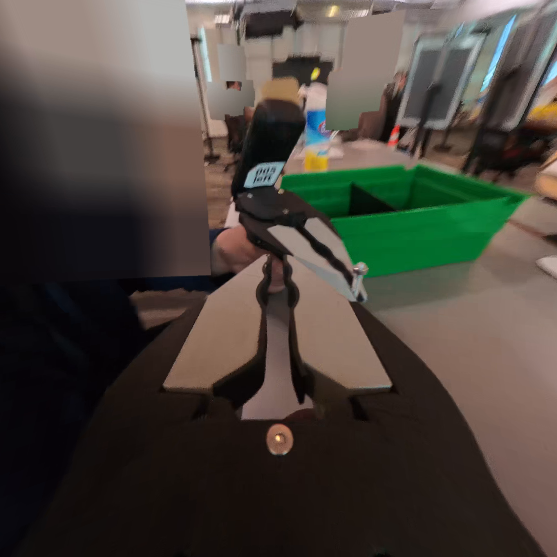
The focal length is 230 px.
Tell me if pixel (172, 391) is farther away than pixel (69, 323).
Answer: No.
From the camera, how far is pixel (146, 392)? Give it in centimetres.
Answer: Around 6.2 centimeters.
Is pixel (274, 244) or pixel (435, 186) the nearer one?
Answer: Pixel (274, 244).
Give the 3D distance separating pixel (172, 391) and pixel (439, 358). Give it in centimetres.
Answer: Around 25.7 centimeters.
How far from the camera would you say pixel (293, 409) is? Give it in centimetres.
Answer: Around 19.7 centimeters.
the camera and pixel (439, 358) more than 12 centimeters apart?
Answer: Yes.
